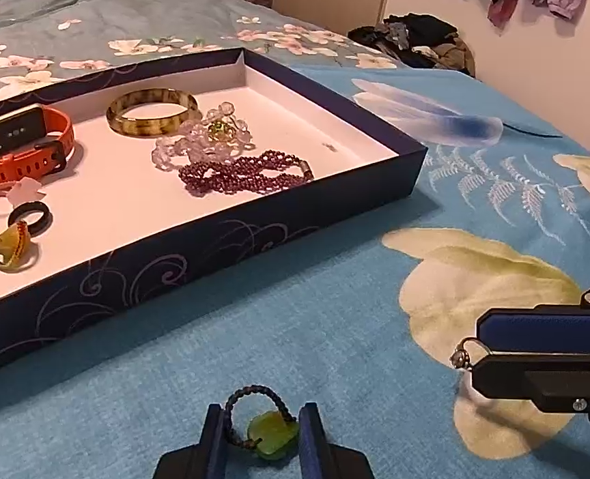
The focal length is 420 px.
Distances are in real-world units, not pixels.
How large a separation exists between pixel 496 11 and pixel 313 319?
1695 mm

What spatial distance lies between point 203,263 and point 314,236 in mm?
59

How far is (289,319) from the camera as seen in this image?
0.158 m

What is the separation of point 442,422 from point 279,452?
0.061 meters

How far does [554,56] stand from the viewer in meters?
1.239

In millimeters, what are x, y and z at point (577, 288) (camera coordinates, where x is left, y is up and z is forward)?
(-165, -21, 204)

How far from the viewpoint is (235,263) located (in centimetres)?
17.5

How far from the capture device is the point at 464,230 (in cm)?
22.4

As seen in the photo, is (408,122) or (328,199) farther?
(408,122)

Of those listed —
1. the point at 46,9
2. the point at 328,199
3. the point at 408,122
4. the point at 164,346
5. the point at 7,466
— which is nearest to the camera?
the point at 7,466

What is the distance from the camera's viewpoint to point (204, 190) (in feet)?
0.685

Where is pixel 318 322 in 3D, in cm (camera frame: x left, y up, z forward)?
(-0.9, -3.1, 15.9)

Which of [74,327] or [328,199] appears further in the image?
[328,199]

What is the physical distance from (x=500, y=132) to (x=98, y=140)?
1.094 feet

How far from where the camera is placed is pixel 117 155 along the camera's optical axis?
22.6 centimetres

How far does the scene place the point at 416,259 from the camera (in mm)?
198

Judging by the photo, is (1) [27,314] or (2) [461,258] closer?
(1) [27,314]

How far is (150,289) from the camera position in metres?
0.149

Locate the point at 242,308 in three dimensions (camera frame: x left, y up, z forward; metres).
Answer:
(0.020, -0.026, 0.158)

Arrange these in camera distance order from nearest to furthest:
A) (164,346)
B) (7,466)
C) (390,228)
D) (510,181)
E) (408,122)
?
(7,466) < (164,346) < (390,228) < (510,181) < (408,122)

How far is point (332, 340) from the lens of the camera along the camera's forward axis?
0.504 ft

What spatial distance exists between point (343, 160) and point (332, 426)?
0.557ft

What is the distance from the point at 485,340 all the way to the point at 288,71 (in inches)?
9.02
